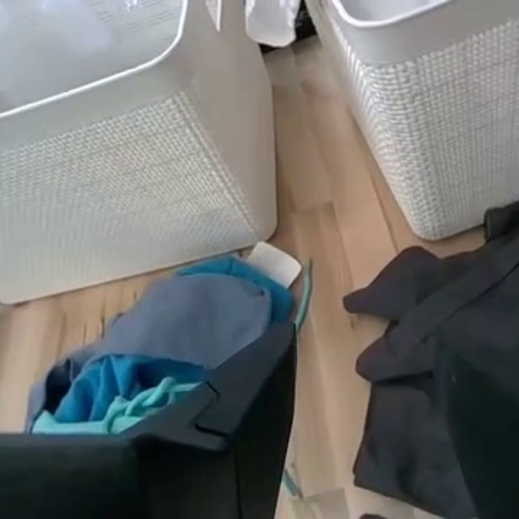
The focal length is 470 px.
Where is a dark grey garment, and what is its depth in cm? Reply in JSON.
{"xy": [198, 317], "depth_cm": 38.1}
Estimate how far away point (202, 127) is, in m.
0.33
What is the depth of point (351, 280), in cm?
41.9
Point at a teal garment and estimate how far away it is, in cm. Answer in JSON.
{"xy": [127, 411], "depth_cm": 32.7}
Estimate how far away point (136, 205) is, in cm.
39.0
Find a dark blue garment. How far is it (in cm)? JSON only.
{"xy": [227, 265], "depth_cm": 41.4}
